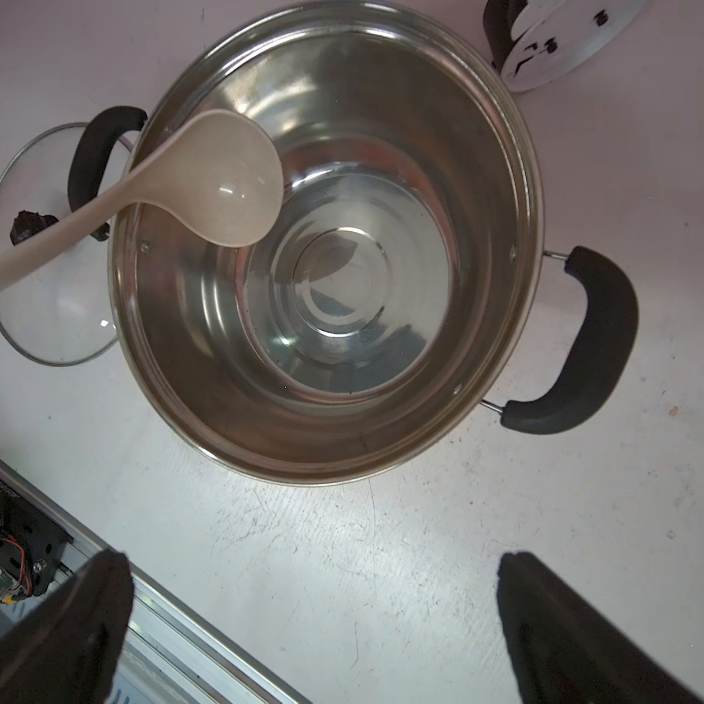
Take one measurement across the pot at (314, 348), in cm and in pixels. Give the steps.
Real size ≈ 25.4 cm
Edge pixels: (142, 388), (533, 151)
Apparent size = √((533 - 142)² + (388 - 151)²) = 457 px
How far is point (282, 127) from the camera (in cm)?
30.1
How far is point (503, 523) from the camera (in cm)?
30.0
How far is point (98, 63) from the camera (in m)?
0.430
